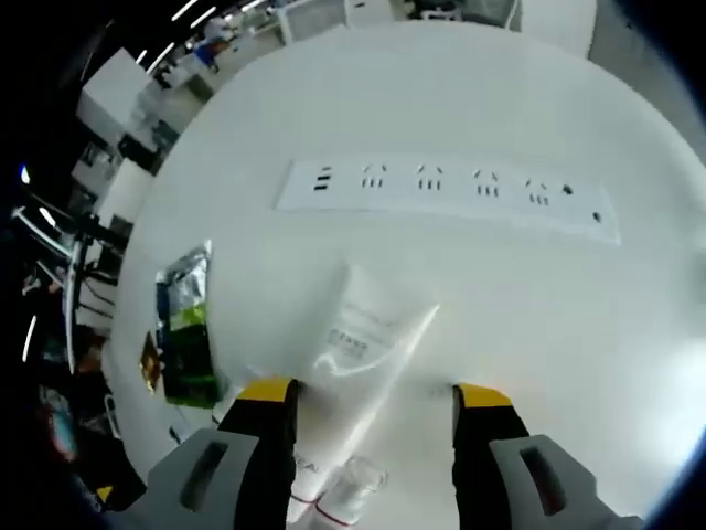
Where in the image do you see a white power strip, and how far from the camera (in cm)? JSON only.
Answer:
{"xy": [447, 197], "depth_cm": 14.8}

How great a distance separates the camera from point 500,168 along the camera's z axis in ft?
0.475

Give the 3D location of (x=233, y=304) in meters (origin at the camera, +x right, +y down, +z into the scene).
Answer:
(-0.110, 0.023, 0.167)

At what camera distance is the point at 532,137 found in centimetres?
14.5

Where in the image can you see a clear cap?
(351,487)

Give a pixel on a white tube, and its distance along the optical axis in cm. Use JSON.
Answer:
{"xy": [364, 331], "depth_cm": 13.8}

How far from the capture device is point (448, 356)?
0.123 meters

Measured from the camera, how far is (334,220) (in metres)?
0.164

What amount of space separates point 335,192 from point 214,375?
0.183 metres

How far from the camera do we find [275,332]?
0.498ft

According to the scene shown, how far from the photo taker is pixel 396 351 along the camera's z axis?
13.1 cm

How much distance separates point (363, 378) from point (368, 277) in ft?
0.202

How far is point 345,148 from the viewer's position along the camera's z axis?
182mm

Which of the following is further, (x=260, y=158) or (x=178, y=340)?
(x=260, y=158)

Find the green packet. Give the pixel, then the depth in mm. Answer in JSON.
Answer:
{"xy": [184, 331], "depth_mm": 172}

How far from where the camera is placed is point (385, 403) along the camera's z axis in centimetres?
12.4

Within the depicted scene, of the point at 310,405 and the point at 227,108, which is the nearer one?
the point at 310,405

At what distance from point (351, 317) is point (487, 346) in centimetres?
8.4

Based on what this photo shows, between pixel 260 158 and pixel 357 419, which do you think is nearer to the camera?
pixel 357 419

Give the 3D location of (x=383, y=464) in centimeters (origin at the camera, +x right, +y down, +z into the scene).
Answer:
(1.0, 11.9, 11.3)

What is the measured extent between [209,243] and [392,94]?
24.6 cm
